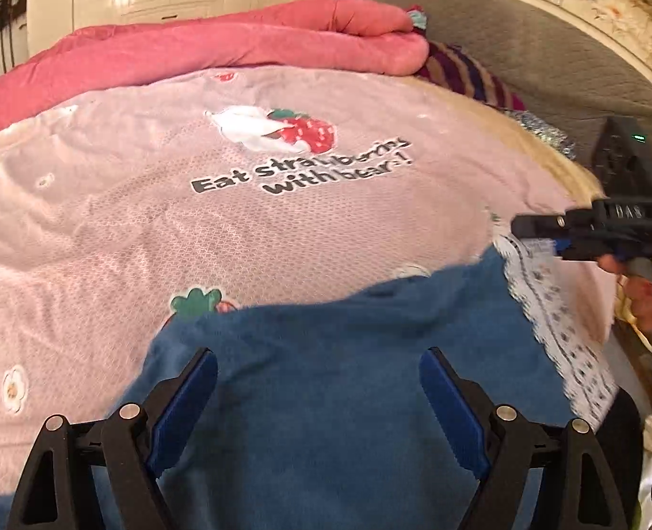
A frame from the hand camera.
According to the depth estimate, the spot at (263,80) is 44 cm from the camera.
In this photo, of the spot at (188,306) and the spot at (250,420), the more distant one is the spot at (188,306).
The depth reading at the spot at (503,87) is 81 cm.
